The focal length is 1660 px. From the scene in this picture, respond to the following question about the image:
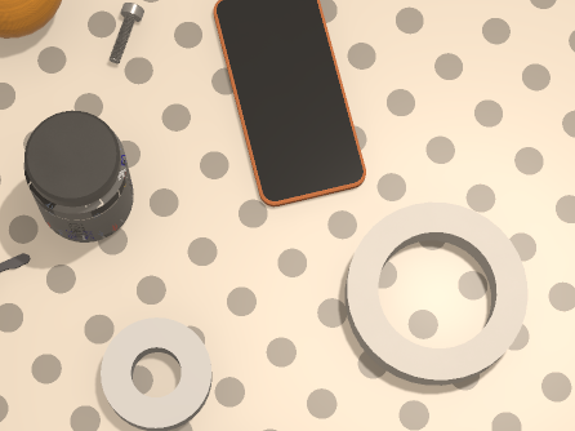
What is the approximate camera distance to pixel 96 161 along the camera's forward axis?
1.003 meters

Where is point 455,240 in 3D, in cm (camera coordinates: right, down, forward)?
(11.0, 1.6, 109.0)

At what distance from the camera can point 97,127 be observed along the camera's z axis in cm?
100.8

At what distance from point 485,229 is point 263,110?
16.7cm

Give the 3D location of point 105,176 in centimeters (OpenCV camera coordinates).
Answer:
(-11.0, -2.4, 100.0)

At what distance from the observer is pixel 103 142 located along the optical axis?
39.59 inches

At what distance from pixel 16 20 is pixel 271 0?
0.175 metres

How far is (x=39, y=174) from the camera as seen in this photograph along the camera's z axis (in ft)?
3.279

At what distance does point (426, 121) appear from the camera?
1.122 meters

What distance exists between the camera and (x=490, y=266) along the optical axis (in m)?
1.075

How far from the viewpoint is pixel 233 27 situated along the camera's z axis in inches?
44.33

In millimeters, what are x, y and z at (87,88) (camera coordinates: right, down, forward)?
(-135, -86, 1121)

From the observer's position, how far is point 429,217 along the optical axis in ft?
3.546

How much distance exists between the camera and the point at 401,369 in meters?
1.056
